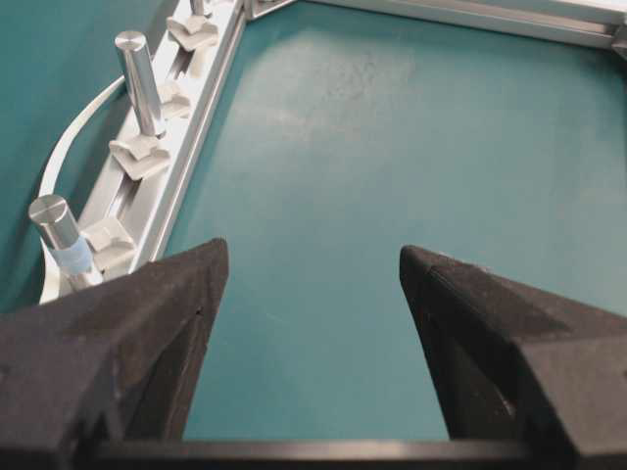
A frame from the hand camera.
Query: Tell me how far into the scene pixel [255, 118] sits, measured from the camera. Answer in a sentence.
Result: The distance between the lens and pixel [255, 118] is 32.9 cm.
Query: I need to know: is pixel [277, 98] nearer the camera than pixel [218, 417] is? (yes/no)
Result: no
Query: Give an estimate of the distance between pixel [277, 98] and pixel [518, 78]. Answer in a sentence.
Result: Measured point to point, pixel [277, 98] and pixel [518, 78] are 13.7 cm apart.
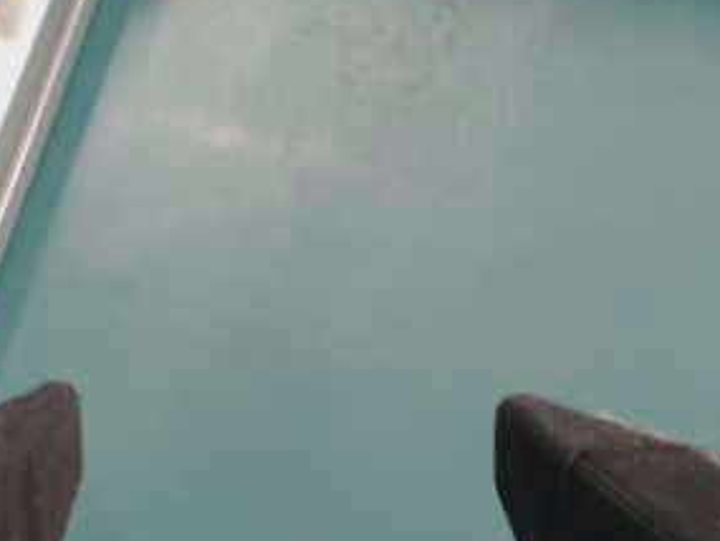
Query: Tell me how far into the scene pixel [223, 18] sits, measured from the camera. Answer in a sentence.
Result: The distance between the lens and pixel [223, 18] is 35.5 cm.
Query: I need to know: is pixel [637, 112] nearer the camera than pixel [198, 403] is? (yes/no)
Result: no
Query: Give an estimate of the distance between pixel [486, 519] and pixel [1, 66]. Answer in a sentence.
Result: Measured point to point, pixel [486, 519] and pixel [1, 66] are 12.3 cm apart.
